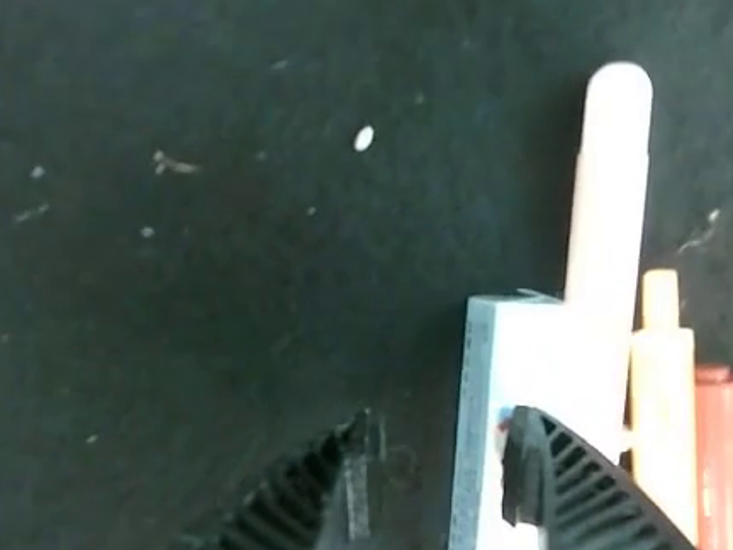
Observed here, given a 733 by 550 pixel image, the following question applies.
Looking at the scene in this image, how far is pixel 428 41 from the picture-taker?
0.130 m

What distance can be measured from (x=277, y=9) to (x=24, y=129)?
1.66 inches

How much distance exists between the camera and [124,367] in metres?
0.127

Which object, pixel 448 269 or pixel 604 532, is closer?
pixel 604 532

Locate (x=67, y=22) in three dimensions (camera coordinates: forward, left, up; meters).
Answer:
(0.121, 0.044, 0.037)

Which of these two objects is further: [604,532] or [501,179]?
[501,179]

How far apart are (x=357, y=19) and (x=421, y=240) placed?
0.037 metres

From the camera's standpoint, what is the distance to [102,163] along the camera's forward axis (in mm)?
124

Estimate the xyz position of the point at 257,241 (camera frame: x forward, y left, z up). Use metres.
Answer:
(0.129, 0.018, 0.005)

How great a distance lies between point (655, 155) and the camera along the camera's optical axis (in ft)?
0.453

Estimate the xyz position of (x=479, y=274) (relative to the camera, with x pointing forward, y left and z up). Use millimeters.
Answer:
(135, -20, 0)

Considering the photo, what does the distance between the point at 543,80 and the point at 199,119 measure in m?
0.059

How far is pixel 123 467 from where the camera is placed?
0.420 ft

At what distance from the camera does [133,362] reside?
0.127 metres

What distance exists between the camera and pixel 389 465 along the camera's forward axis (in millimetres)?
136

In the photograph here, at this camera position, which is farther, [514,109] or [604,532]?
[514,109]

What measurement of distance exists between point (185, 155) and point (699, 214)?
0.305 ft

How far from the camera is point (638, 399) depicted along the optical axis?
138 millimetres

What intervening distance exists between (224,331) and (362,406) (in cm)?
2.7

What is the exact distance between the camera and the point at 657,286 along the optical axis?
0.139 meters
